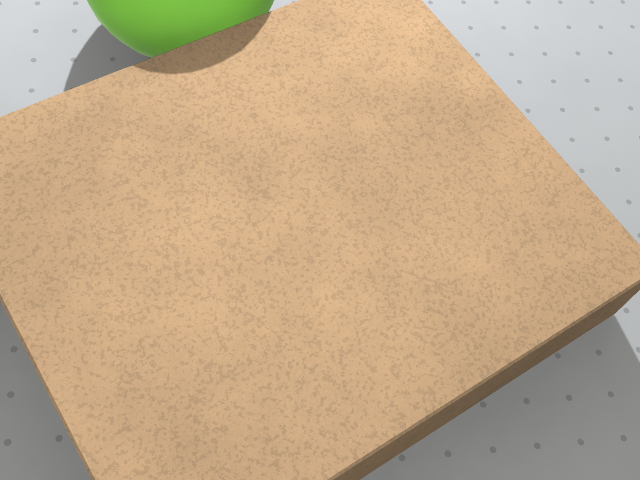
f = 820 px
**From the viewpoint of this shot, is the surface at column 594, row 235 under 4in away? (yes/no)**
No.

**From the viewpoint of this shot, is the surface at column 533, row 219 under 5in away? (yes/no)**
No.

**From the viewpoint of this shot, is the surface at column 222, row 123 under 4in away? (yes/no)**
No.

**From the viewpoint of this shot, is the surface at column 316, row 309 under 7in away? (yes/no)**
No.

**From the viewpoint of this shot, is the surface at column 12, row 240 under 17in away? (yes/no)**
Yes.

